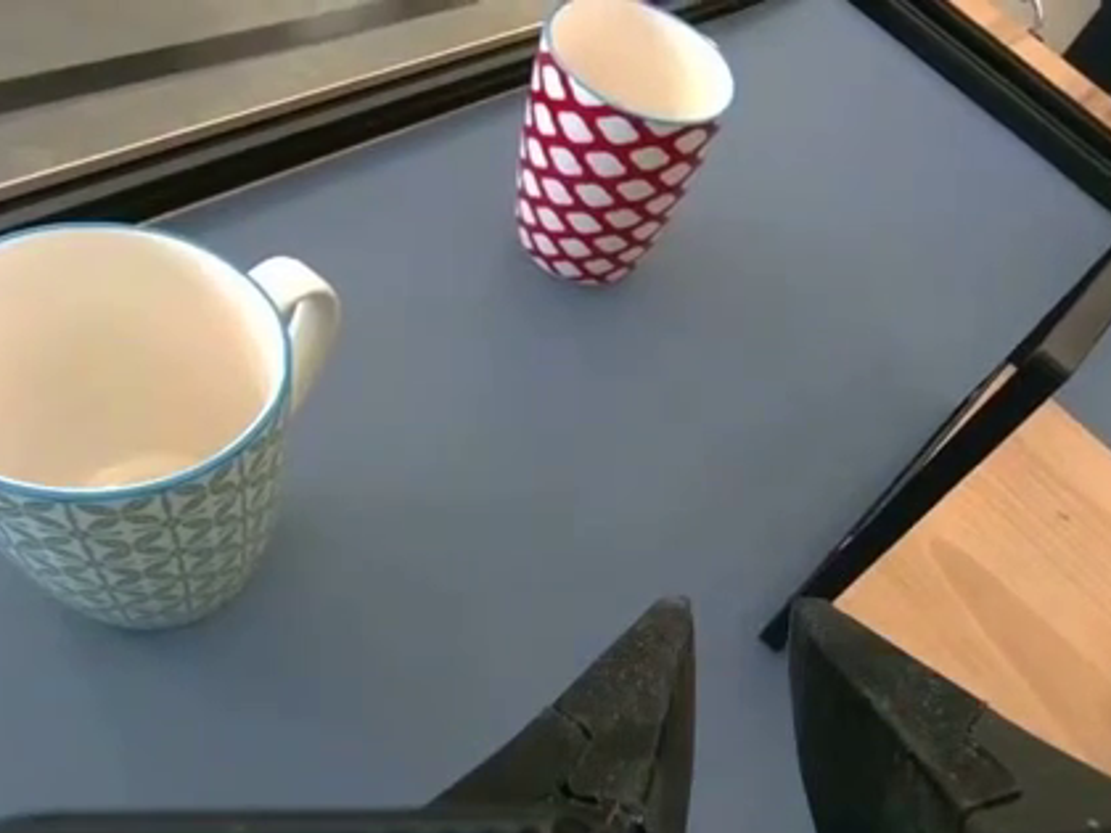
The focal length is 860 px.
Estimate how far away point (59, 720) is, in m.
0.257
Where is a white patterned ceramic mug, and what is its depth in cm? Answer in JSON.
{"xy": [104, 366], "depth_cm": 25.3}
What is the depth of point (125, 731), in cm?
26.2
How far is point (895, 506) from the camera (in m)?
0.267
